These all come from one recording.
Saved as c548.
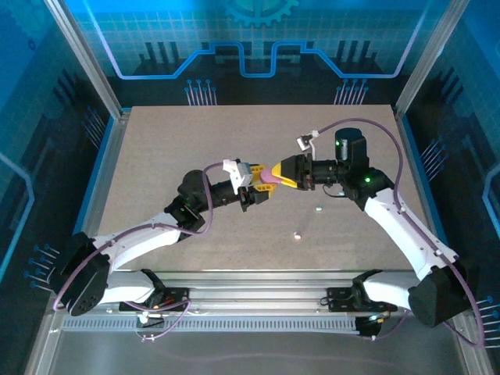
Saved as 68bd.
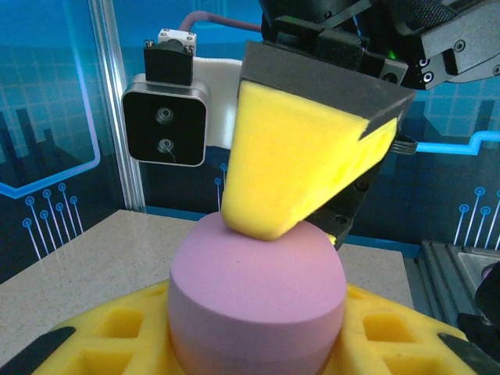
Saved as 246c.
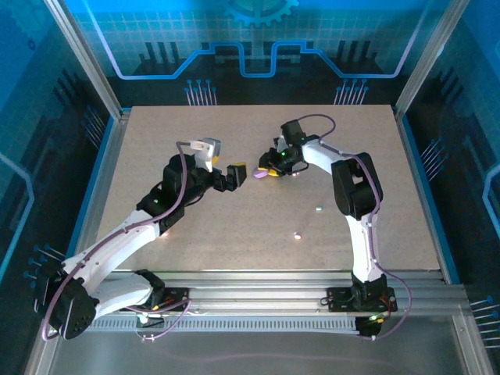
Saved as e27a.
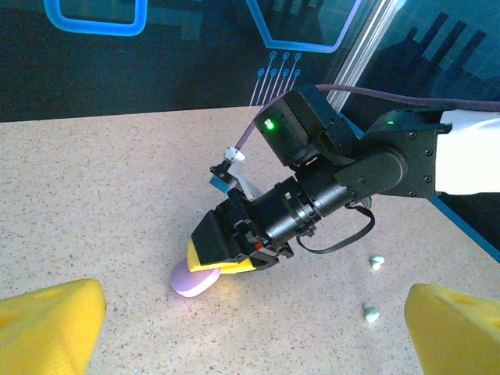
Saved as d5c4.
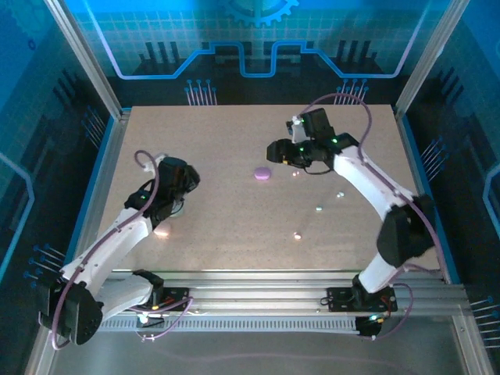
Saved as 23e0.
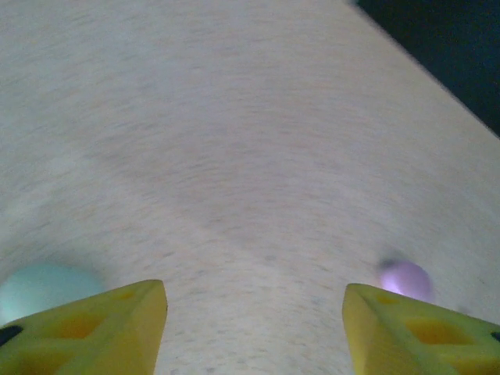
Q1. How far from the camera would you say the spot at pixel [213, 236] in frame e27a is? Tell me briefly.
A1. Estimated at 0.314 m.

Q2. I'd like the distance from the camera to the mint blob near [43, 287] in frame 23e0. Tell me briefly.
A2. I'd say 0.185 m.

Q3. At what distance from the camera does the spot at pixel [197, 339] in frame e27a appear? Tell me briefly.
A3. Estimated at 0.325 m.

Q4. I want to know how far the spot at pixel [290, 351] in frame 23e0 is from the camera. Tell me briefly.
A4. Approximately 0.271 m.

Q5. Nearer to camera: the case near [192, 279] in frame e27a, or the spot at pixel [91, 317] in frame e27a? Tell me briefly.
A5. Going with the spot at pixel [91, 317] in frame e27a.

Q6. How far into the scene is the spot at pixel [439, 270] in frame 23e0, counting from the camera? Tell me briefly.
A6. The spot at pixel [439, 270] in frame 23e0 sits about 0.385 m away.

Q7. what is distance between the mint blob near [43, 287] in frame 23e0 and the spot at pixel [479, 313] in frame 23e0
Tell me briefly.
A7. My estimate is 0.491 m.

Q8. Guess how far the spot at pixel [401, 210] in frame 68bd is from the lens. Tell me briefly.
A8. 0.638 m from the camera.

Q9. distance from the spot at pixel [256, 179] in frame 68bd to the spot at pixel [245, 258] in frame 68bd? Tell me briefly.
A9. roughly 0.019 m

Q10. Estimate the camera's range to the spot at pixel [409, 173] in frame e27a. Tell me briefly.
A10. Roughly 0.239 m from the viewpoint.

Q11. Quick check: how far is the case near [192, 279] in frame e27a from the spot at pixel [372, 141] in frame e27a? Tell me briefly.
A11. Best guess: 0.234 m.

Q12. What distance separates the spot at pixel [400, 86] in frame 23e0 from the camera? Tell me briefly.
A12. Roughly 0.458 m.

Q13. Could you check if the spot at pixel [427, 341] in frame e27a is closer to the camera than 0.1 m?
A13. Yes

